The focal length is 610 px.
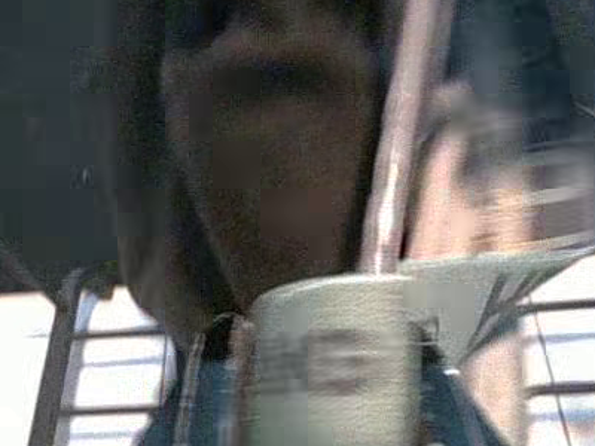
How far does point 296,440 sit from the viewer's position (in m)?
0.068

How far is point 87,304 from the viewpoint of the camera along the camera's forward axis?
83.8cm

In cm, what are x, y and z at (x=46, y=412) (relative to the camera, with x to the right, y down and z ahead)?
(-32.4, 24.4, 75.4)

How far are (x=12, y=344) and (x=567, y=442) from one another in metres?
0.767

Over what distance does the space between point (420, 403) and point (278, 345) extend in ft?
0.059

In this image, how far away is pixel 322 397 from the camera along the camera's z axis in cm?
6.9

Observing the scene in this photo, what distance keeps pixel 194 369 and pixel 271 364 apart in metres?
0.011

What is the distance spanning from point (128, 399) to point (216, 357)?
0.791 meters

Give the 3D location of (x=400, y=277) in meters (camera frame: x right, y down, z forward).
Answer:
(0.013, 0.007, 0.077)

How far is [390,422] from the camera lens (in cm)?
6.8

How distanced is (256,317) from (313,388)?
0.013 meters

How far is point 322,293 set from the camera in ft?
0.243

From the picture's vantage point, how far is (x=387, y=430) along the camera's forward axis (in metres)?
0.067

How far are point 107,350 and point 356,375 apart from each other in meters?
0.849

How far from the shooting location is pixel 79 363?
2.760 ft

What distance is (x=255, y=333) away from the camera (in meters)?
0.077

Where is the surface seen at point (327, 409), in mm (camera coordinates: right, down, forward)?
(3, 21, 68)

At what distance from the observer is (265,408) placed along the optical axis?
0.232 ft
